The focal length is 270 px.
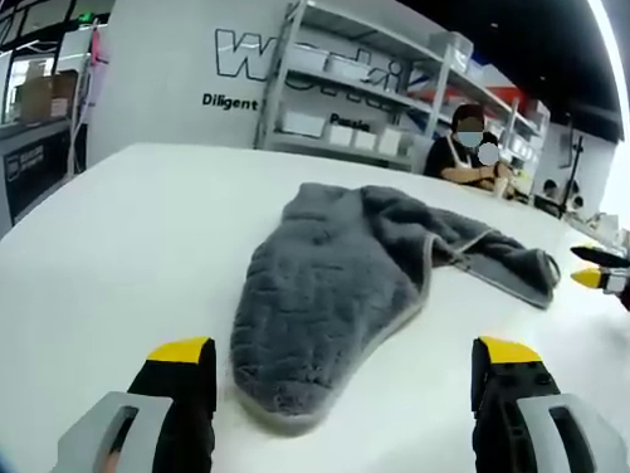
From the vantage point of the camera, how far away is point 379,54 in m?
2.385

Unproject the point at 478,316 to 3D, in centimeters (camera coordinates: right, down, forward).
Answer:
(17.1, 8.7, 23.5)

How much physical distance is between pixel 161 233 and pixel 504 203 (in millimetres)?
1462

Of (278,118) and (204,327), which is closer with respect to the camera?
(204,327)

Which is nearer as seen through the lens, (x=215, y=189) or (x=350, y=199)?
(x=350, y=199)

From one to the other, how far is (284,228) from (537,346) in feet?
0.968

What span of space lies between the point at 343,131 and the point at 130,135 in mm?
2007

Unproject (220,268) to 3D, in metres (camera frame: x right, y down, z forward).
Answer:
(-0.089, 0.030, 0.240)

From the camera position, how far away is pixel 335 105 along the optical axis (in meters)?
2.521

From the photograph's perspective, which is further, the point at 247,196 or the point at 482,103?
the point at 482,103

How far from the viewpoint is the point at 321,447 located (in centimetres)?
10.9

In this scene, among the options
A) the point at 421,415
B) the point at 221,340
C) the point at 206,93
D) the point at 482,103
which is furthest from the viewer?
the point at 482,103

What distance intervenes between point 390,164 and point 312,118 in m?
1.098

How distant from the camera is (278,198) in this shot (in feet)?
1.492

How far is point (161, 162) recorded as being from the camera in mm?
535

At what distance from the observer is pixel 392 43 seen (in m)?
1.966

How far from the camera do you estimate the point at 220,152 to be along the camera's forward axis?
2.396 feet

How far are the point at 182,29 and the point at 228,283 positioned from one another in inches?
101.29

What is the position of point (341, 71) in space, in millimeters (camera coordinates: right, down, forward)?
(207, -1486, 2067)

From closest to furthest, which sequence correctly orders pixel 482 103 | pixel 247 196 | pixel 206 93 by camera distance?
pixel 247 196 → pixel 206 93 → pixel 482 103

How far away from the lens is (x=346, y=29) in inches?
75.43

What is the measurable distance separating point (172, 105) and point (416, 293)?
2518 millimetres

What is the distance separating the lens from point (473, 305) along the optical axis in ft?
0.834
